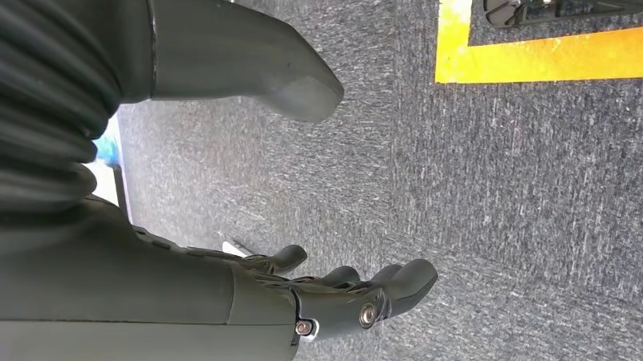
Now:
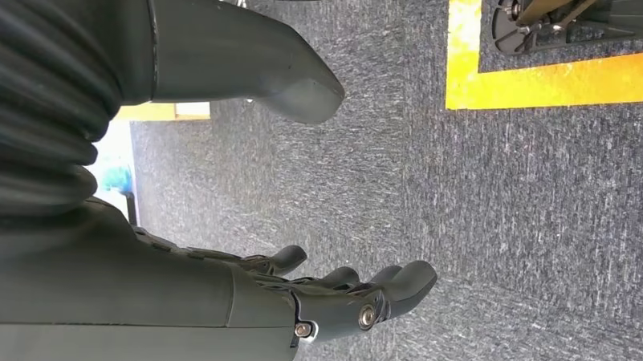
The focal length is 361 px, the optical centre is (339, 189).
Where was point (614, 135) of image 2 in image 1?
[597, 111]
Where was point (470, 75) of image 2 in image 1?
[460, 48]
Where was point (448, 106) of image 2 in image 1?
[437, 79]
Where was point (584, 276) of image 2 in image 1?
[561, 247]
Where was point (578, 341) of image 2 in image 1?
[552, 307]
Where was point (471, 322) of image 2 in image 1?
[454, 291]
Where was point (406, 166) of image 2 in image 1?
[395, 139]
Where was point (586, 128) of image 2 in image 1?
[570, 104]
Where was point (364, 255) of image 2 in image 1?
[352, 227]
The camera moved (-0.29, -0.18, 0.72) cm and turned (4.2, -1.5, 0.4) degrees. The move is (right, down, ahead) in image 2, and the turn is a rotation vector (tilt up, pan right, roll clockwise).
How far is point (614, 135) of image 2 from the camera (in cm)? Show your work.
Match in image 1: (597, 111)
Lens distortion: small
Without the rotation = (597, 111) rotated by (-4.2, 1.5, -0.4) degrees = (607, 135)
Disparity in x = 607 − 614 = -7 px, too small to triangulate
Depth ≈ 42.9 cm
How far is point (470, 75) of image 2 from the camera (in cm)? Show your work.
Match in image 1: (460, 48)
Lens distortion: small
Without the rotation = (460, 48) rotated by (-4.2, 1.5, -0.4) degrees = (466, 76)
Disparity in x = 466 − 470 = -4 px, too small to triangulate
Depth ≈ 56.6 cm
